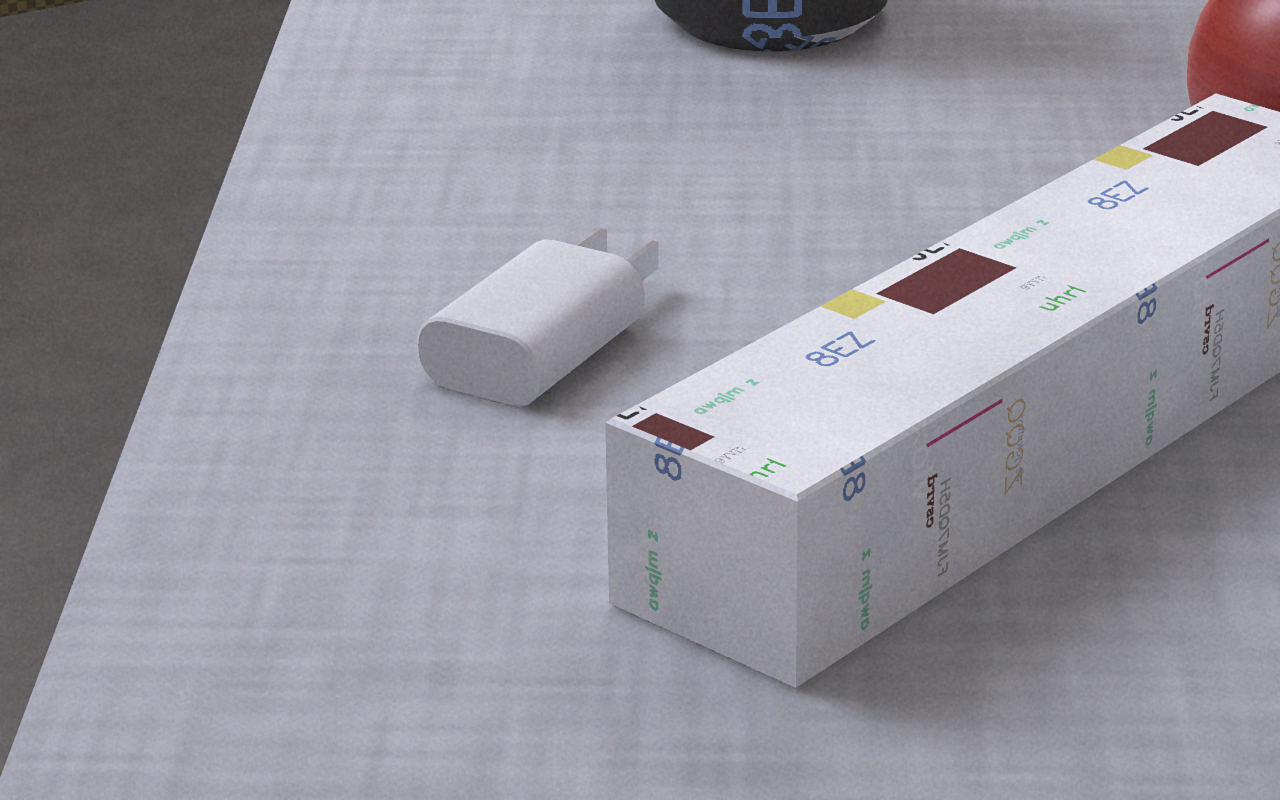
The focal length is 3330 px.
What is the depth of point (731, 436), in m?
0.574
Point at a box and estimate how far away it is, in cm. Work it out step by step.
Pixel: (952, 400)
Opposite edges: (895, 266), (1036, 529)
Size in the image = √((1036 - 895)² + (529 - 266)²) = 298 px
Real size ≈ 5.7 cm
Depth = focal length × real size / size in the image = 3330 × 5.7 / 298 = 63.7 cm
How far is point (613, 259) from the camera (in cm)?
68.9
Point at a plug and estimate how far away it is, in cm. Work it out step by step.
Pixel: (535, 319)
Opposite edges: (443, 386), (622, 258)
Size in the image = √((622 - 443)² + (386 - 258)²) = 220 px
Real size ≈ 4.8 cm
Depth = focal length × real size / size in the image = 3330 × 4.8 / 220 = 72.7 cm
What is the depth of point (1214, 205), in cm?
65.5
